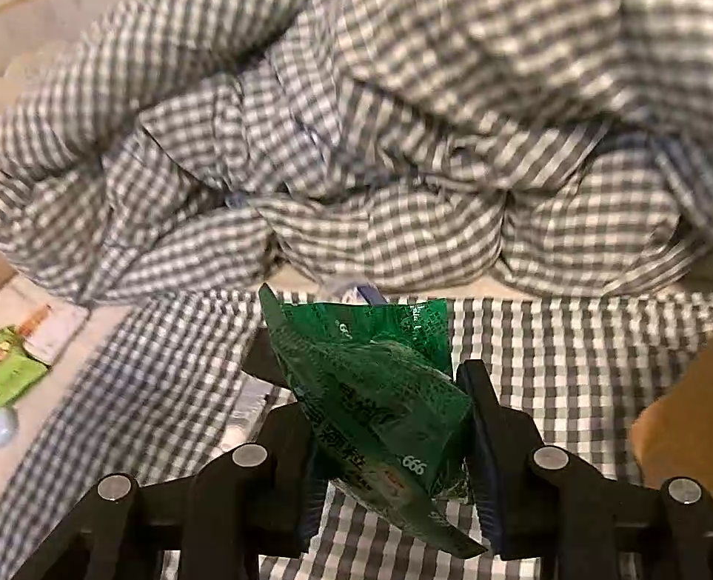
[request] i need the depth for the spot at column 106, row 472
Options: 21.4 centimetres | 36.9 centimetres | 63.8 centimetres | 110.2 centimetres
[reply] 36.9 centimetres
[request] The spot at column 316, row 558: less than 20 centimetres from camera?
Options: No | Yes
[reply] No
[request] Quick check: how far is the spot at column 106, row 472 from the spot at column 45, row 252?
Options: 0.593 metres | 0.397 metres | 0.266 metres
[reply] 0.266 metres
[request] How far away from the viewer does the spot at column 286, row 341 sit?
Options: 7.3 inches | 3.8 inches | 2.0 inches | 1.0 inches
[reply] 3.8 inches
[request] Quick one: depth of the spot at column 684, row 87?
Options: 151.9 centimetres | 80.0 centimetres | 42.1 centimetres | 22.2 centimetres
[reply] 22.2 centimetres
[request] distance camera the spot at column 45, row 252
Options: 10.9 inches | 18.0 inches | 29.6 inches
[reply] 18.0 inches
